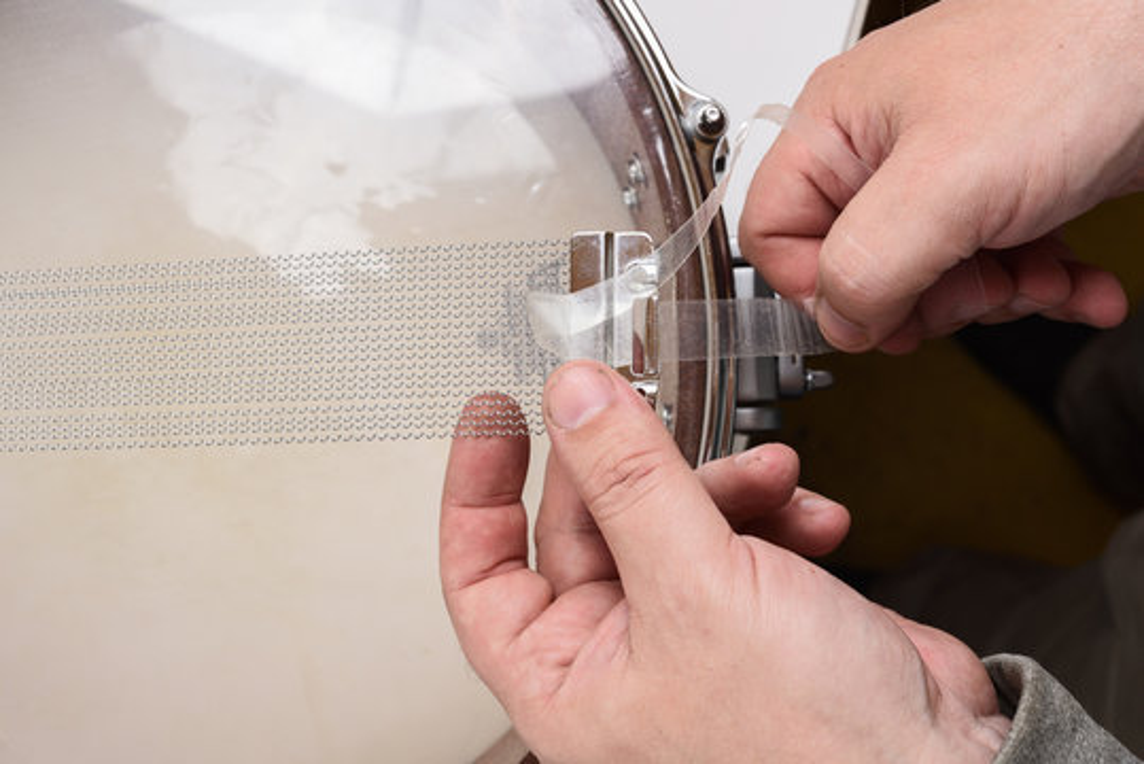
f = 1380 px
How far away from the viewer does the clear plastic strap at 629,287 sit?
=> About 312 mm from the camera.
